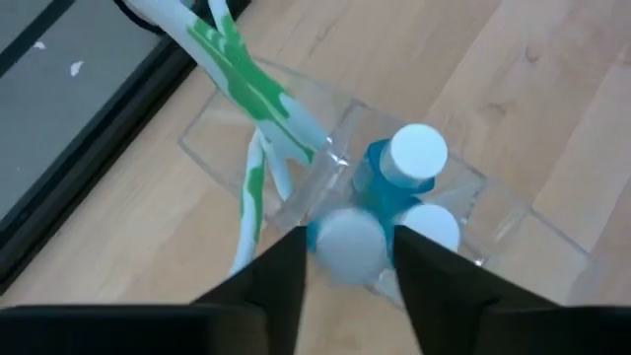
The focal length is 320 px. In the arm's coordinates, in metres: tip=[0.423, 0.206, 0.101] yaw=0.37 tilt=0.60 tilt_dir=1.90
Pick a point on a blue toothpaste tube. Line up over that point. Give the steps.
Blue toothpaste tube: at (340, 242)
Going straight down, the gripper lands at: (347, 236)
Gap right in the picture ≈ -0.004 m
Gap up in the picture ≈ -0.003 m
Picture right, in the arm's axes = (cos(yaw), sin(yaw)) = (cos(0.37), sin(0.37)) = (0.932, 0.362)
Picture up, in the arm's axes = (-sin(yaw), cos(yaw)) = (-0.362, 0.932)
Move = gap right × picture right + gap up × picture up = -0.004 × (0.932, 0.362) + (-0.003) × (-0.362, 0.932) = (-0.003, -0.004) m
New position = tip + move = (0.423, 0.206) + (-0.003, -0.004) = (0.420, 0.202) m
Length of the move = √((-0.003)² + (-0.004)²) = 0.005 m
Already lined up (within 0.02 m)? 0.005 < 0.02, so yes
